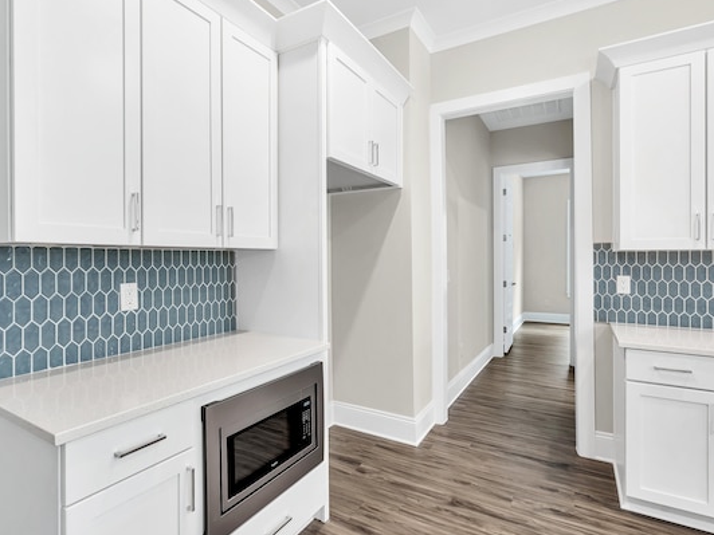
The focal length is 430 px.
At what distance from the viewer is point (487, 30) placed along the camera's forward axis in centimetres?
307

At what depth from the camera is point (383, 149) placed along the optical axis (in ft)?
8.95

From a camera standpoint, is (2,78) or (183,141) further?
(183,141)

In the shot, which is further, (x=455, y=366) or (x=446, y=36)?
(x=455, y=366)

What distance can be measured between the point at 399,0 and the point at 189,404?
273 cm

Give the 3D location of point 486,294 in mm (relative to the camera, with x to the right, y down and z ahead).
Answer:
(1548, 321, 5215)

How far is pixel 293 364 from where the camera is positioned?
187 centimetres

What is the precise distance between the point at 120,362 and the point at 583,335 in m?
2.65

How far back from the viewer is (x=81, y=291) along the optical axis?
167 cm

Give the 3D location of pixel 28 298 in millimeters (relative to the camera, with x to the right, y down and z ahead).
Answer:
(-1197, 112, 1514)

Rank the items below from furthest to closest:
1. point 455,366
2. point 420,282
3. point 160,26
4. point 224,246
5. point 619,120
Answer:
point 455,366, point 420,282, point 619,120, point 224,246, point 160,26

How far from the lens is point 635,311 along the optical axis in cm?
272

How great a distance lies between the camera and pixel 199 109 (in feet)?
5.74

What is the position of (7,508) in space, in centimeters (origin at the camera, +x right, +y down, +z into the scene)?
(-102, 71, 122)

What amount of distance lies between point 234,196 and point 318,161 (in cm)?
45

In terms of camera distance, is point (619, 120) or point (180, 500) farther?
point (619, 120)

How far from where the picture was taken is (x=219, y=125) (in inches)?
72.8

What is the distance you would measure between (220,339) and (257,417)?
24.2 inches

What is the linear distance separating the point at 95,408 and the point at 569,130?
194 inches

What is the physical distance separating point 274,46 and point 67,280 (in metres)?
1.48

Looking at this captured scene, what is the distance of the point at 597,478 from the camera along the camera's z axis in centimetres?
257

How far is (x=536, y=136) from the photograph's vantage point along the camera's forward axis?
488 centimetres

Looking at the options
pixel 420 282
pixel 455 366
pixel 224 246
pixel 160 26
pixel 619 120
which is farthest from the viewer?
pixel 455 366
